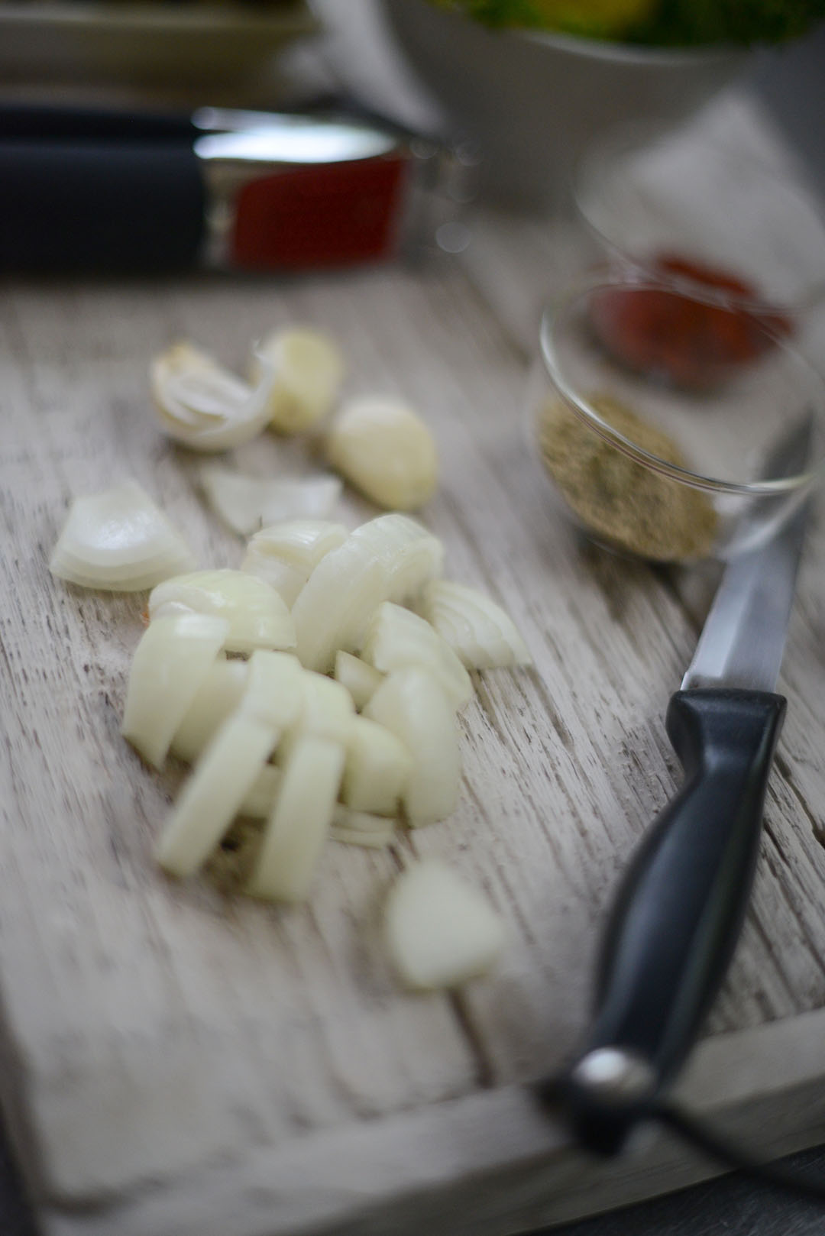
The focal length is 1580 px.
How much farther off is the stainless steel knife blade at 756,595 than the knife with black handle at 694,847? A rough figure will do. Reply in plain English.
How much farther the stainless steel knife blade at 756,595 is than the knife with black handle at 694,847 from the camera: 8 centimeters.

Please compute the straight-line distance between the ground spice in glass bowl at 625,483 and the white onion wedge at 299,821. A rough figure will do. Reply in plain English.
Straight-line distance, the ground spice in glass bowl at 625,483 to the white onion wedge at 299,821: 13 centimeters.

Which is farther from the spot the photo was taken from, the white onion wedge at 299,821 or the ground spice in glass bowl at 625,483? Reply in plain English.
Between the white onion wedge at 299,821 and the ground spice in glass bowl at 625,483, the greater distance from the camera belongs to the ground spice in glass bowl.

